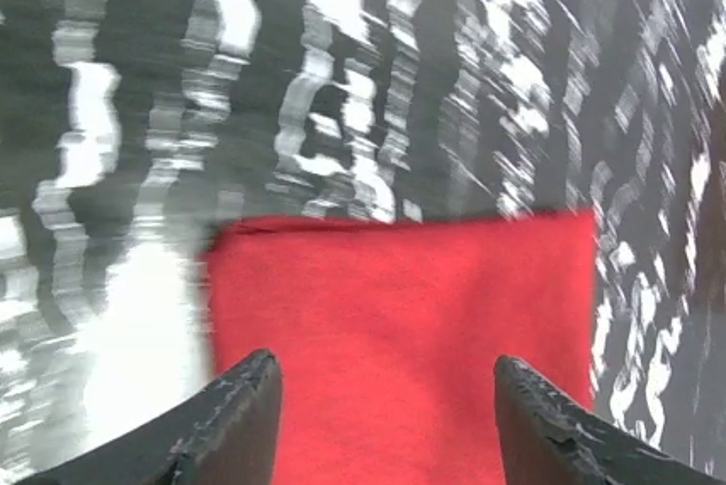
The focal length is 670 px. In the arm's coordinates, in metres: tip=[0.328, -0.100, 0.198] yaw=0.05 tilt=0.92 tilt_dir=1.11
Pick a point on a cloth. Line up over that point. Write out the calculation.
Cloth: at (388, 322)
Going straight down, the gripper lands at: (175, 289)
Error right in the image ≈ 0.111 m
Error up in the image ≈ -0.024 m
Image right, in the arm's axes = (cos(yaw), sin(yaw)) = (cos(0.05), sin(0.05)) = (0.999, 0.050)
Image up, in the arm's axes = (-sin(yaw), cos(yaw)) = (-0.050, 0.999)
Move = error right * image right + error up * image up = 0.111 * (0.999, 0.050) + (-0.024) * (-0.050, 0.999) = (0.112, -0.018) m
Goal = tip + move = (0.328, -0.100) + (0.112, -0.018) = (0.440, -0.118) m
Length of the move = sqrt(0.112^2 + (-0.018)^2) = 0.113 m
Already lined up (within 0.02 m)? 0.113 >= 0.02, so no
